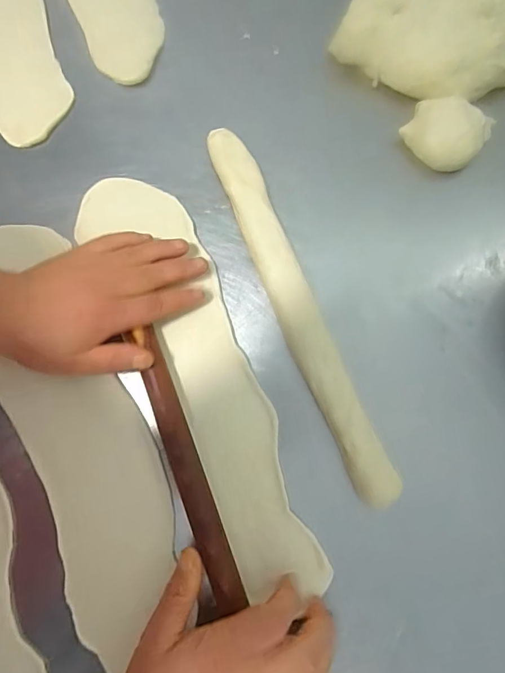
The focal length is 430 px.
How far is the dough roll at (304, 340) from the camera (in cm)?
37.8
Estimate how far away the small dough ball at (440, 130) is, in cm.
40.9
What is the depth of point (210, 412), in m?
0.363
